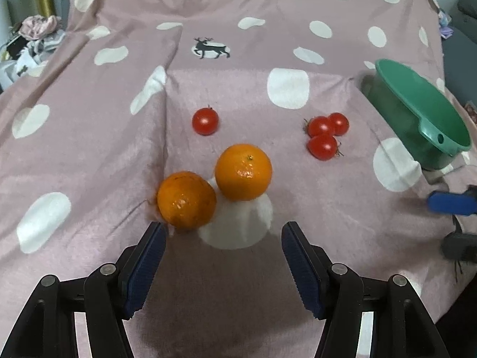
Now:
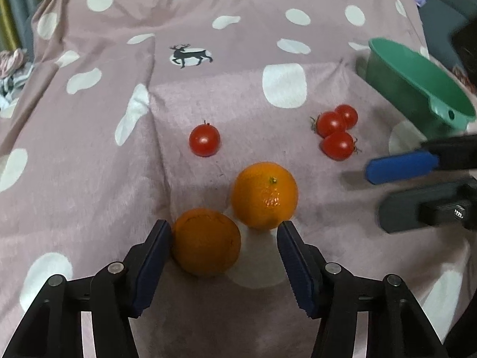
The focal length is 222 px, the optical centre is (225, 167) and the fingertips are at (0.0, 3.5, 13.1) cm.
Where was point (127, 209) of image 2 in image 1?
[128, 163]
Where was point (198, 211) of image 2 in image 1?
[185, 173]
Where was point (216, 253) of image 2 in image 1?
[193, 211]
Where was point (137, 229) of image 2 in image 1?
[133, 178]
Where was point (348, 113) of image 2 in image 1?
[339, 121]
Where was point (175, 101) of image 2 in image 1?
[187, 85]
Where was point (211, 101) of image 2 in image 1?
[219, 90]
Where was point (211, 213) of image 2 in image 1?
[195, 176]
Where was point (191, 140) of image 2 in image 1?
[194, 119]
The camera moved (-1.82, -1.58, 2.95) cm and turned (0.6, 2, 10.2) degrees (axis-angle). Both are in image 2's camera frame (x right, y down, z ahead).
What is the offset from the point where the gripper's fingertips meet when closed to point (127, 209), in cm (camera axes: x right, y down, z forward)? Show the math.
In image 1: (128, 163)
Lens distortion: too large to triangulate
Depth ≈ 13.9 cm
Right of the camera ≈ -6.7 cm
Down from the camera ≈ 2.9 cm
Offset = (right, down, depth) − fingertips = (-6.7, 2.9, 13.9) − (0.0, 3.5, 13.1) = (-6.7, -0.6, 0.8) cm
Between the fingers? no
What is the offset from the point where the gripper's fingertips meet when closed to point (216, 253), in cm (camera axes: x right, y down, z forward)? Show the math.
In image 1: (193, 211)
Lens distortion: too large to triangulate
Depth ≈ 11.4 cm
Right of the camera ≈ -0.5 cm
Down from the camera ≈ 4.7 cm
Offset = (right, down, depth) − fingertips = (-0.5, 4.7, 11.4) − (0.0, 3.5, 13.1) = (-0.5, 1.2, -1.7) cm
Between the fingers? yes
